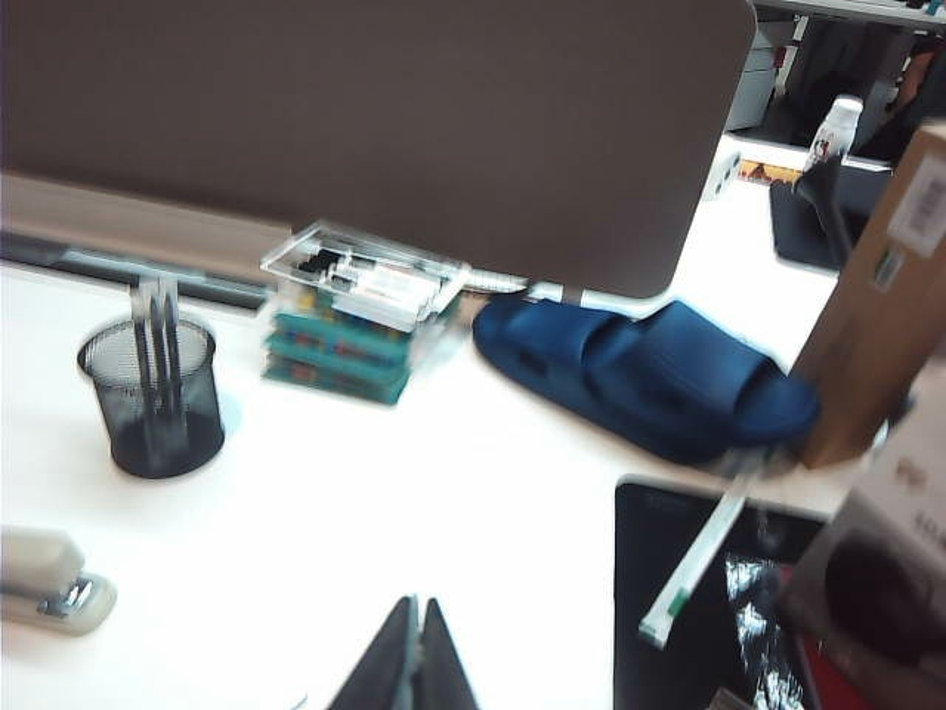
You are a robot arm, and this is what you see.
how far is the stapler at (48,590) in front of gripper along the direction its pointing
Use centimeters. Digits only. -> 19.7
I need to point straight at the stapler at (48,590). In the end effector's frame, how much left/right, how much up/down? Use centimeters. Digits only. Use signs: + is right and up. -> [-25.0, -24.4]
